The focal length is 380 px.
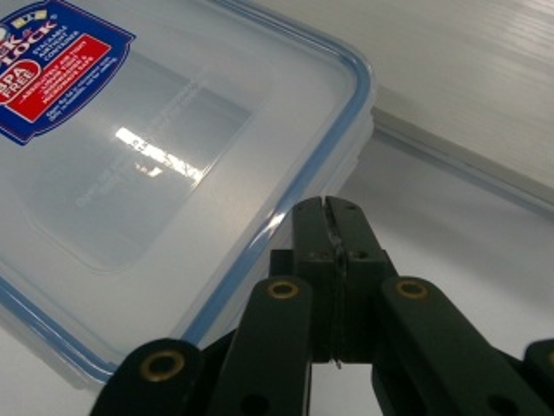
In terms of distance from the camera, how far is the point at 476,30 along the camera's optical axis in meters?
0.194

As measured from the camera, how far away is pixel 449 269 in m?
0.161

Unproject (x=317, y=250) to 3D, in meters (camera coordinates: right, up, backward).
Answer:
(0.009, -0.009, -0.081)

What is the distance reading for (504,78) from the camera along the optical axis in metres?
0.181

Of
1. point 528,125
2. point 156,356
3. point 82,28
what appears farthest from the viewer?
point 528,125

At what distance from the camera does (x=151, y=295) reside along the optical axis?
0.097 metres

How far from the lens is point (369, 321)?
0.249ft

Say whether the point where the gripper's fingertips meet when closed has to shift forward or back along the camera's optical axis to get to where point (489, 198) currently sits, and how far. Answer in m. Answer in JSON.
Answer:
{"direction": "forward", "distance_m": 0.060}

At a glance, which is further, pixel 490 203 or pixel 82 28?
pixel 490 203

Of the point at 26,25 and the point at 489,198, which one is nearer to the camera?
the point at 26,25

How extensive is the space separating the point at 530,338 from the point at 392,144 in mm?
104

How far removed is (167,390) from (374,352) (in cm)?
4.3

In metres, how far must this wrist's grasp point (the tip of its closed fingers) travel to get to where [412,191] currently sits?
0.084

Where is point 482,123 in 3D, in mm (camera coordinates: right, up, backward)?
(96, 39, -172)

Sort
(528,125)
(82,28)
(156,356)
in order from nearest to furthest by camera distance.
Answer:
(156,356) < (82,28) < (528,125)

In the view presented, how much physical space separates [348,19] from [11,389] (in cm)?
23.3

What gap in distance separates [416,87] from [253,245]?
132 mm

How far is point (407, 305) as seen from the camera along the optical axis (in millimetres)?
65

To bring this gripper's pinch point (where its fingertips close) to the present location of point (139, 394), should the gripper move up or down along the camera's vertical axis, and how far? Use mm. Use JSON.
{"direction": "down", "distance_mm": 18}

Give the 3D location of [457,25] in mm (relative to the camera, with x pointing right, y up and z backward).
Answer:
(97, 98, -196)

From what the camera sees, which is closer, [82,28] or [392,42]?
[82,28]

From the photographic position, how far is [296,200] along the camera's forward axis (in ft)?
0.353

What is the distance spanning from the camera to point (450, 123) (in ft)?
0.570

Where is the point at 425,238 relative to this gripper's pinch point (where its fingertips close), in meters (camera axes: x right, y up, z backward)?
(0.054, -0.007, -0.055)

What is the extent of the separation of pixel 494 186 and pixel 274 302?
150 millimetres

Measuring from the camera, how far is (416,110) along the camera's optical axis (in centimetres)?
17.9

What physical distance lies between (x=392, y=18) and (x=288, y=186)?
14.7 centimetres
